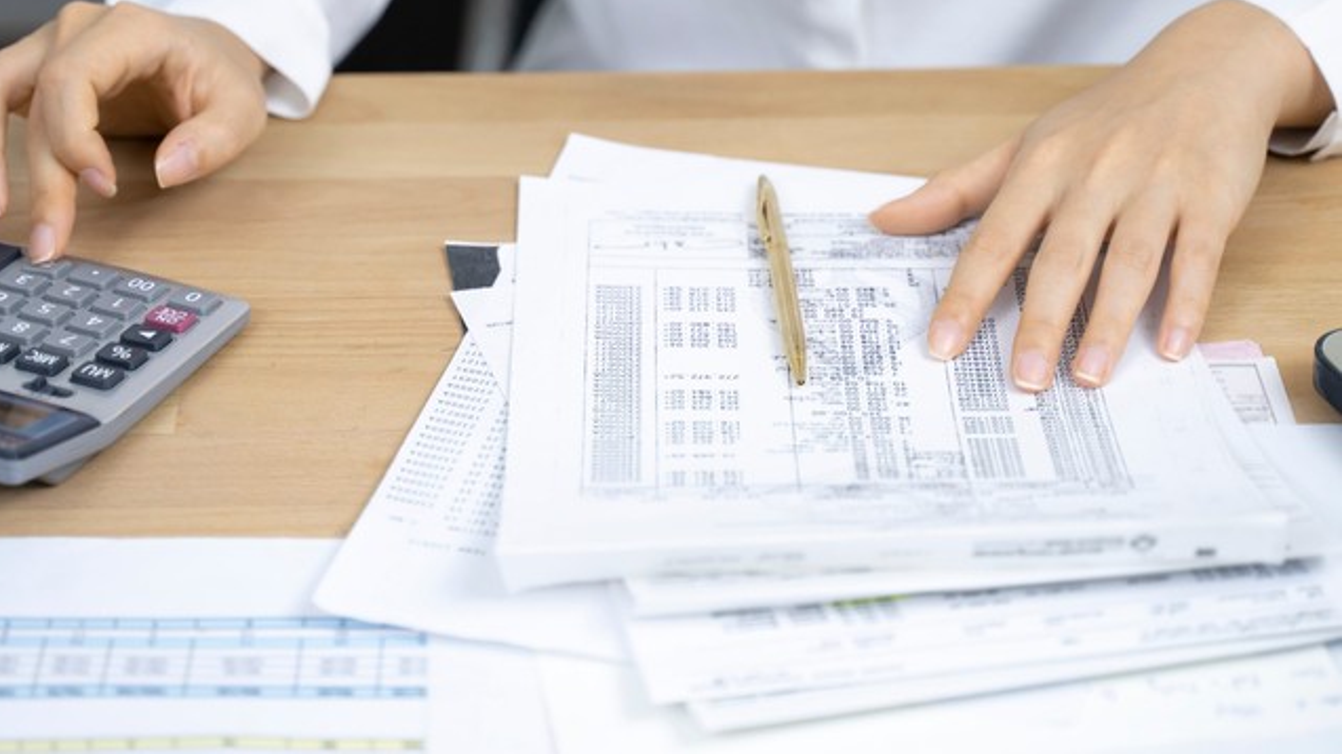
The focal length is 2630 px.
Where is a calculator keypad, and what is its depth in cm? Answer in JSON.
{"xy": [36, 321], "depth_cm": 75.6}
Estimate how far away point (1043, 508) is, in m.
0.67
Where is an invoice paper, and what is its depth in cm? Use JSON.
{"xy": [839, 445], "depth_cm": 69.7}
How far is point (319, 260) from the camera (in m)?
0.82
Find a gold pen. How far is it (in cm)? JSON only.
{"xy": [782, 279], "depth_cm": 76.8}
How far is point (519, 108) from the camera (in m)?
0.92
